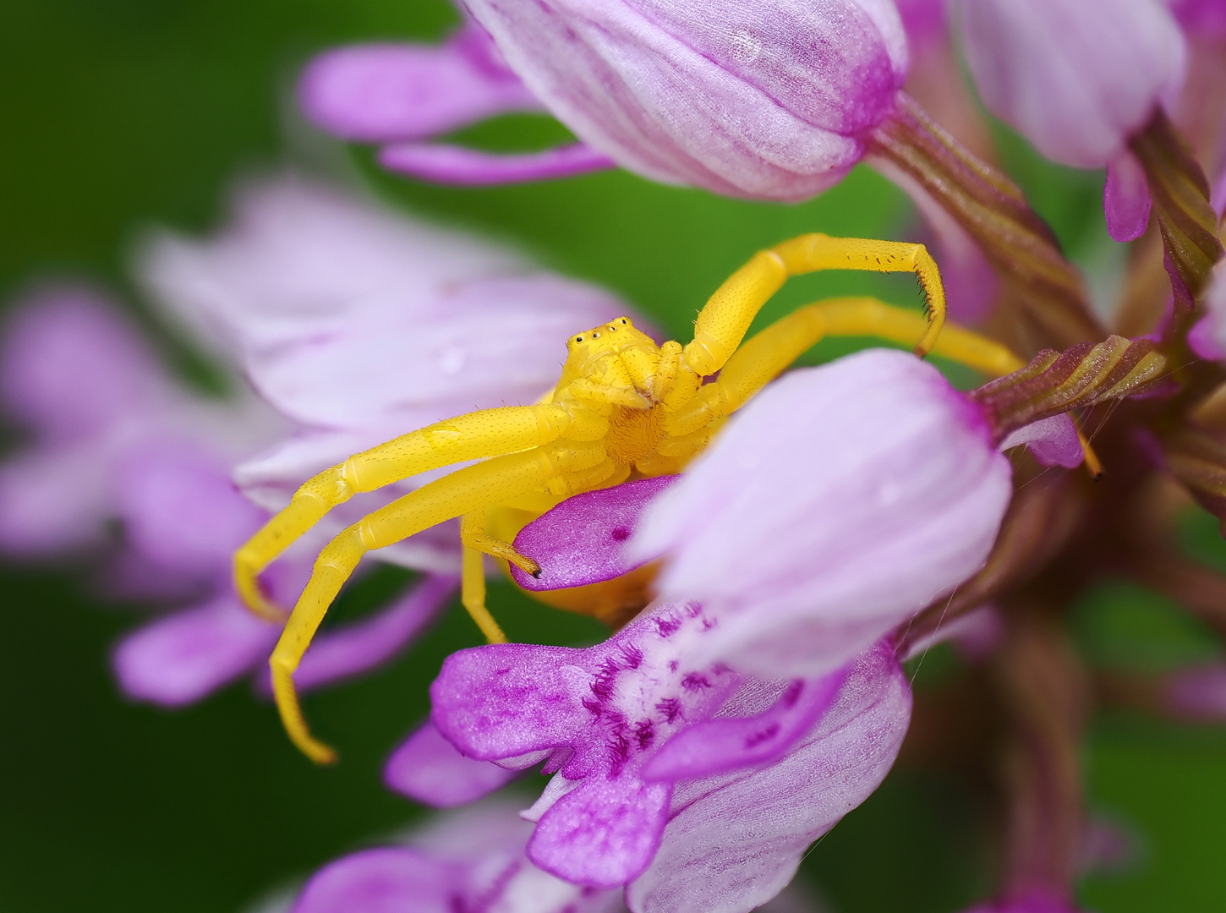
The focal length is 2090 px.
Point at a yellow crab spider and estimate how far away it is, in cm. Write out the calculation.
Location: (585, 430)
Endpoints: (248, 602), (928, 259)
Span in pixels = sqrt((928 - 248)^2 + (602 - 259)^2) = 762 px
Physical span ≈ 1.9 cm
Distance from the camera = focal length * physical span / span in pixels = 2090 * 1.9 / 762 = 5.2 cm
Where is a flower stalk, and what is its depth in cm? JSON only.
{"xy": [987, 217], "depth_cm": 5.3}
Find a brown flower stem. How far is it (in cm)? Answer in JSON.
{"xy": [1042, 755], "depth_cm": 6.4}
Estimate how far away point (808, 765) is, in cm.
5.0
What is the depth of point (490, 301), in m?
0.060
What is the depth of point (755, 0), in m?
0.051
